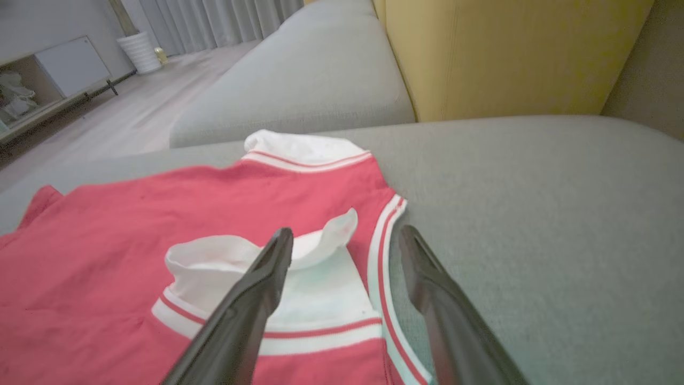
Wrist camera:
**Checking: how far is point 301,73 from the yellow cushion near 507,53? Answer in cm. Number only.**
44.0

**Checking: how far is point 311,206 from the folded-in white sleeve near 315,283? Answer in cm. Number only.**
8.1

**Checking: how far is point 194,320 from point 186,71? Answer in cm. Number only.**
318.0

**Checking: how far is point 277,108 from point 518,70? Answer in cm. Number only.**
43.5

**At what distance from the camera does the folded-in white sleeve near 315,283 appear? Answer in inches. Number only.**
7.1

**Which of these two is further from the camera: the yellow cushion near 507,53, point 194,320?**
yellow cushion near 507,53

